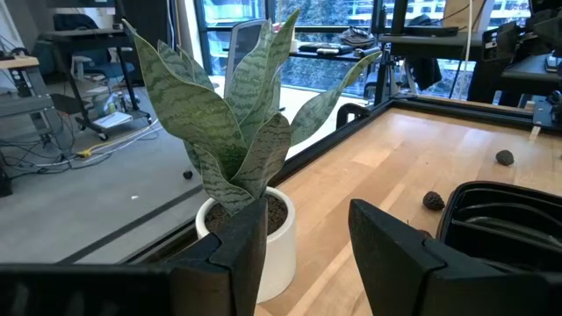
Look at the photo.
remaining fingertip advance to the potted plant near (241, 167): 9.1 cm
the potted plant near (241, 167) left-right relation to gripper: left
